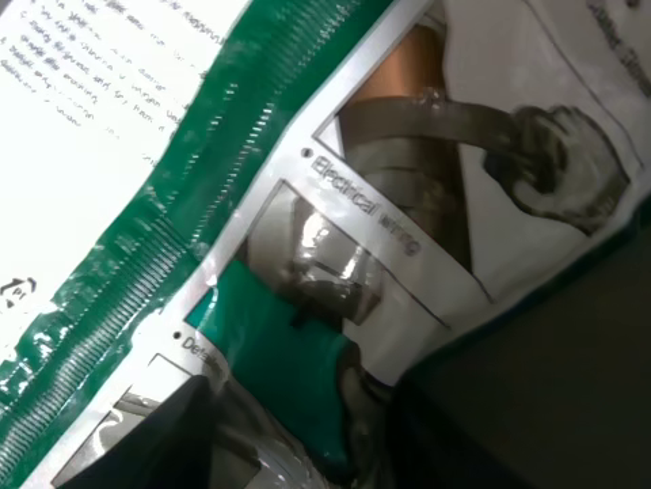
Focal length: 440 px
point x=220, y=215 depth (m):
0.082
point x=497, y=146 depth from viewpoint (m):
0.082
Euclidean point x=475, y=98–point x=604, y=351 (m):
0.062
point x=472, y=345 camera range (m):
0.096
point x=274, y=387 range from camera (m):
0.081
